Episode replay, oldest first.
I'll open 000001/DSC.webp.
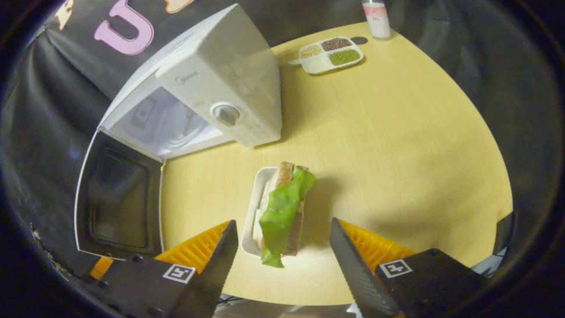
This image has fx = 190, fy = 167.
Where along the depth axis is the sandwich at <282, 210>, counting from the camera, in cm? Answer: 16.6
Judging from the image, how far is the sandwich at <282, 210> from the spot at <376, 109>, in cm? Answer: 25.9
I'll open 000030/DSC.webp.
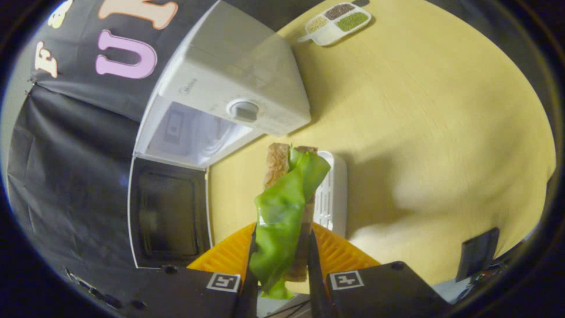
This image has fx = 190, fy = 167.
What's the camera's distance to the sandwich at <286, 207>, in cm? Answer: 10.3
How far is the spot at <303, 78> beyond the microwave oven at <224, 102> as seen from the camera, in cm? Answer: 12.8
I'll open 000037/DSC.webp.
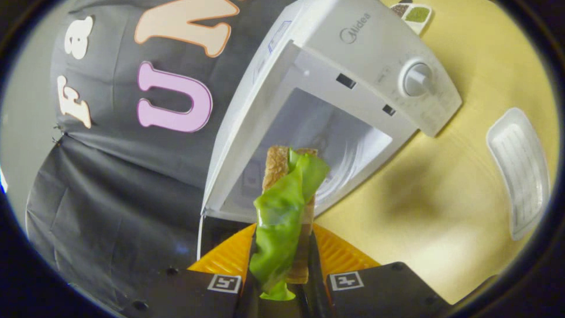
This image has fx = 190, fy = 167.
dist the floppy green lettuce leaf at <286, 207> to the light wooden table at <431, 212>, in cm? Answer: 22.7
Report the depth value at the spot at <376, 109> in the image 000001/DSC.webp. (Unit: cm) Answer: 29.2
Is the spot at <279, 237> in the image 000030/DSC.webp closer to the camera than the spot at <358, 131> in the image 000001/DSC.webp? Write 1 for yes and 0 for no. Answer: 1
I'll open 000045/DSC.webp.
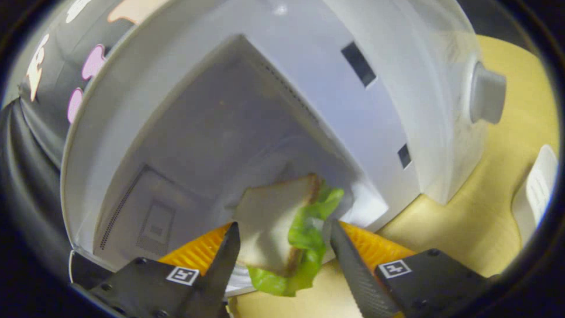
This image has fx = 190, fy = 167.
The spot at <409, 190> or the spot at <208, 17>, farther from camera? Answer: spot at <409, 190>
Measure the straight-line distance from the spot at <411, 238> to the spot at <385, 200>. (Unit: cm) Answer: 6.9
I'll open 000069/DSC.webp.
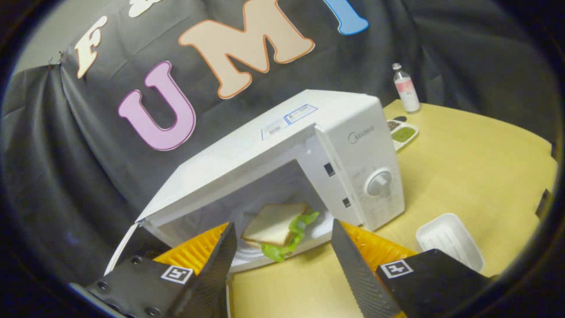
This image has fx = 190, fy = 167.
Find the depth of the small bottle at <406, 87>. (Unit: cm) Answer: 45.3
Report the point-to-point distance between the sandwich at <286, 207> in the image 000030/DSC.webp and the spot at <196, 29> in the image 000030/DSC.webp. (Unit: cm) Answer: 24.6
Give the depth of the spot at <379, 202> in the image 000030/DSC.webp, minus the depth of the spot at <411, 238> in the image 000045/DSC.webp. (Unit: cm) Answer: 6.8
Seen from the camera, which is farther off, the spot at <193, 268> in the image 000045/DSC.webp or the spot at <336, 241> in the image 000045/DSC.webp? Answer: spot at <336, 241> in the image 000045/DSC.webp
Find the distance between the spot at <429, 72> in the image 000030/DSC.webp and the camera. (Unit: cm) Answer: 17.9
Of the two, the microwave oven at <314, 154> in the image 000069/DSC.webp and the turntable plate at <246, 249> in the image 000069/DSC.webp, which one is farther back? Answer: turntable plate
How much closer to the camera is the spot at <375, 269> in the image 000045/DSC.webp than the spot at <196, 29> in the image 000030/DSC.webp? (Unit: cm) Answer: 9.4
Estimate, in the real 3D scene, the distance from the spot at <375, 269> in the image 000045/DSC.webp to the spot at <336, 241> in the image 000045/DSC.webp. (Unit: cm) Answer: 5.5
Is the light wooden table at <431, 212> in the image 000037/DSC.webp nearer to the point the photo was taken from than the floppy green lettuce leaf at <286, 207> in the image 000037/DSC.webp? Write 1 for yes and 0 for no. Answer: 0
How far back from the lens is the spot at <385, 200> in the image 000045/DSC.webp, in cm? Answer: 15.1
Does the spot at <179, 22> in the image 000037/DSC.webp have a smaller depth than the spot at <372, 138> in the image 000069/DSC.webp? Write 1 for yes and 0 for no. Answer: 0
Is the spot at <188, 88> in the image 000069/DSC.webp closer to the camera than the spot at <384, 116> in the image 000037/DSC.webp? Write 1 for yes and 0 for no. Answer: 0
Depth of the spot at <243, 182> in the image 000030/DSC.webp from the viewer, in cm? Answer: 42.9
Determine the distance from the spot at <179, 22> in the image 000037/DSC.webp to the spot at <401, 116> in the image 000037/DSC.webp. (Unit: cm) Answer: 60.6
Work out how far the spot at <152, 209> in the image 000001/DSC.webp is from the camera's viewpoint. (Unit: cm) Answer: 42.6
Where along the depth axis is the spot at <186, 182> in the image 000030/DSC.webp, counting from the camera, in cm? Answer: 50.0
